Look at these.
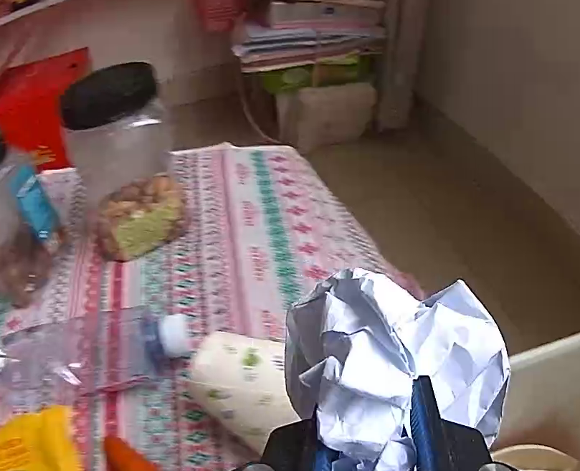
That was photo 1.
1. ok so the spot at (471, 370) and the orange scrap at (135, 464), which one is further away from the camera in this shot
The orange scrap at (135, 464).
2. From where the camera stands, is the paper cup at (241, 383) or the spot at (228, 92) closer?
The paper cup at (241, 383).
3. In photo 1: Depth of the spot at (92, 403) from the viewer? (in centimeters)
31.0 cm.
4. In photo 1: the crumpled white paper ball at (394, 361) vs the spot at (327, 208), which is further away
The spot at (327, 208).
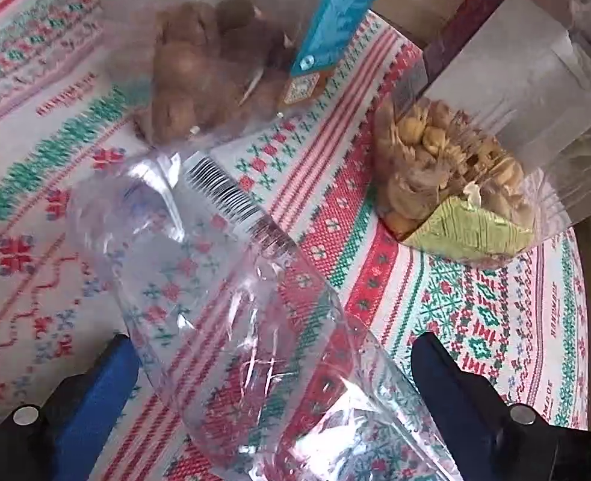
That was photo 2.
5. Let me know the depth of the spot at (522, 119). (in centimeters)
11.7 cm.
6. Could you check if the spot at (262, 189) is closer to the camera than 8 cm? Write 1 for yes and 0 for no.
0
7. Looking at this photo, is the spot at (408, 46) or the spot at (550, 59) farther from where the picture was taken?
The spot at (408, 46).
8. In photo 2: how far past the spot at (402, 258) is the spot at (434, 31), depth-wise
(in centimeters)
71.0 cm.
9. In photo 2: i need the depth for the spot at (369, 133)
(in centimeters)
20.4 cm.
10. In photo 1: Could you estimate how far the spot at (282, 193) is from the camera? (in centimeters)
47.3 cm.
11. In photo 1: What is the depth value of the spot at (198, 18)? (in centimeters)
107.2 cm.
